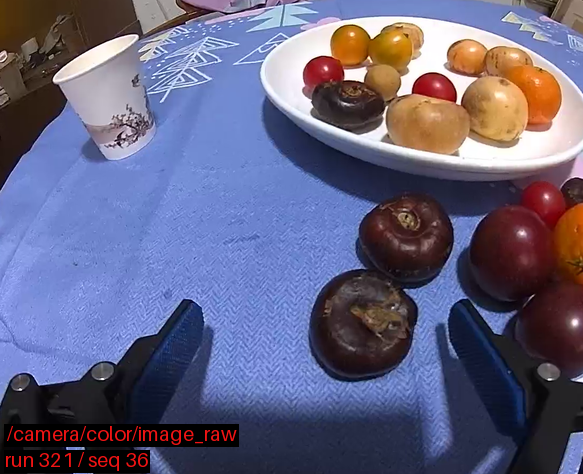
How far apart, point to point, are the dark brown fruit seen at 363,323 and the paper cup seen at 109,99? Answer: 21.7 cm
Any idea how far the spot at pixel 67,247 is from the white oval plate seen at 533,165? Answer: 26.8 cm
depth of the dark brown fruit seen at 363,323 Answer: 10.9 cm
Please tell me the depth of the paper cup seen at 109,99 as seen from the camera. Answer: 19.3 cm
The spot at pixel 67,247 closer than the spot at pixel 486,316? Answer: no
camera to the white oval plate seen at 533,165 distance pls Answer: 12.2 cm
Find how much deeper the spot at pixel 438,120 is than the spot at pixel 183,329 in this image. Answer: 4.3 cm
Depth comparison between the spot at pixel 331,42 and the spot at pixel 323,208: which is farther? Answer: the spot at pixel 331,42
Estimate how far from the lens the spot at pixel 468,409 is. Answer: 9.9 cm
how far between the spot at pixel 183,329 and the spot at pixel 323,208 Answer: 9.9 cm
